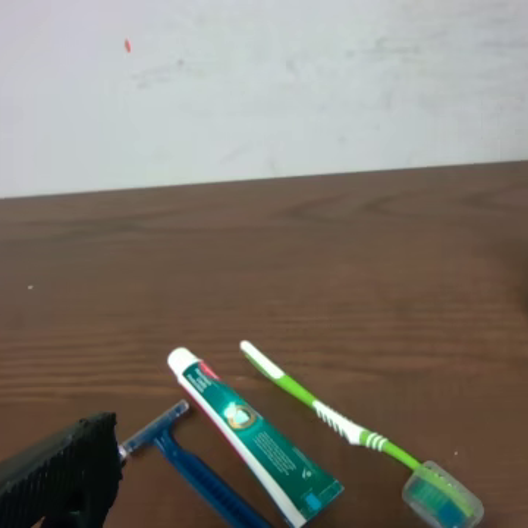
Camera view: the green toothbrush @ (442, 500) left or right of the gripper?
Right.
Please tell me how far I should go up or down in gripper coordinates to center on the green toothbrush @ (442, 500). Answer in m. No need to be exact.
0.14 m down.
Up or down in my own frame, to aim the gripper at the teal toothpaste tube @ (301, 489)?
Down.
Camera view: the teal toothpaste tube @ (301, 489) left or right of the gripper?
Left.
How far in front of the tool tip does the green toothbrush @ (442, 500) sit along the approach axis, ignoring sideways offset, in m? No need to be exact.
0.09 m.
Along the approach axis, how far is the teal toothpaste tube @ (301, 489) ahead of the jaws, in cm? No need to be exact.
10 cm.
